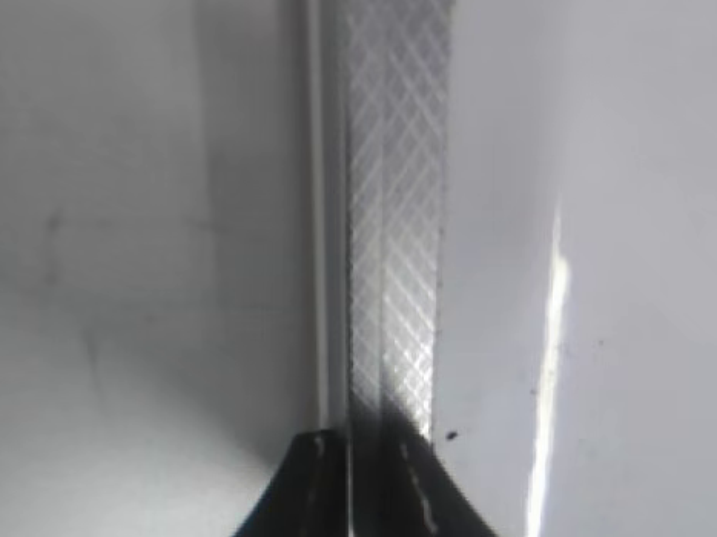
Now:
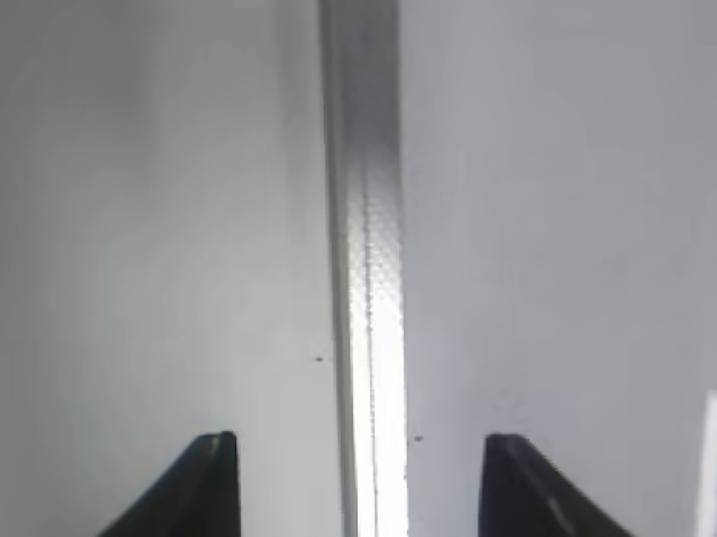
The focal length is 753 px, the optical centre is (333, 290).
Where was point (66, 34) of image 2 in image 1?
out of view
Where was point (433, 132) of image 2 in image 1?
out of view
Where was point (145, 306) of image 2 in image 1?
out of view
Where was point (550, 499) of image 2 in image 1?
on the gripper
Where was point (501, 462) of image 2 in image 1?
on the gripper
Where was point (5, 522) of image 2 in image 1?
out of view
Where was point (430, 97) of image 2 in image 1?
out of view
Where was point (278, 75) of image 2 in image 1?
out of view
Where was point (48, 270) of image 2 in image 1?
out of view
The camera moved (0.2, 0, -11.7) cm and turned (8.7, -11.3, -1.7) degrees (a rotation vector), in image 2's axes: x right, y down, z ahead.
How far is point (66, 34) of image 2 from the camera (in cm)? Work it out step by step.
Match in image 1: out of view, so can't triangulate
Depth ~ 20.1 cm
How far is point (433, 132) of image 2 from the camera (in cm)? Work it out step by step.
Match in image 1: out of view, so can't triangulate
Depth ~ 22.2 cm
